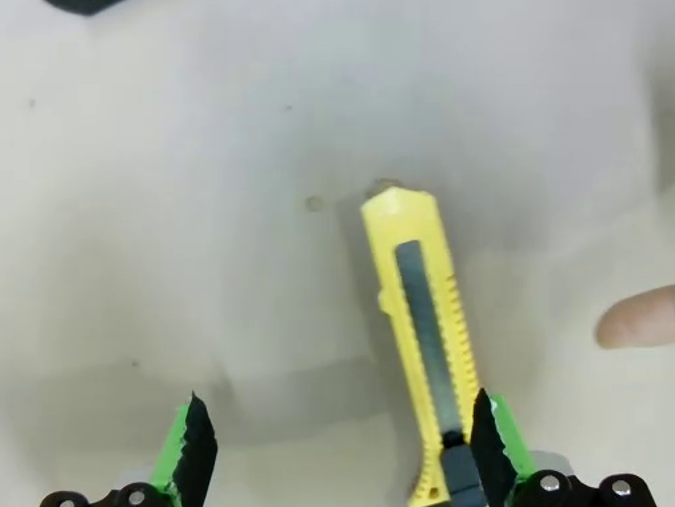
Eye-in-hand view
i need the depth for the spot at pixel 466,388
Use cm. 17 cm
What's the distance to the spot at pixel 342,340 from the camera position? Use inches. 7 in
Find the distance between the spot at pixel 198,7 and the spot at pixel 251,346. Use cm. 12 cm
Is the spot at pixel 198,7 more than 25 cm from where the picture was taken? No
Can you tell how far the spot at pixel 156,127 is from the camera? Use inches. 6 in
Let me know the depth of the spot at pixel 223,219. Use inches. 6 in
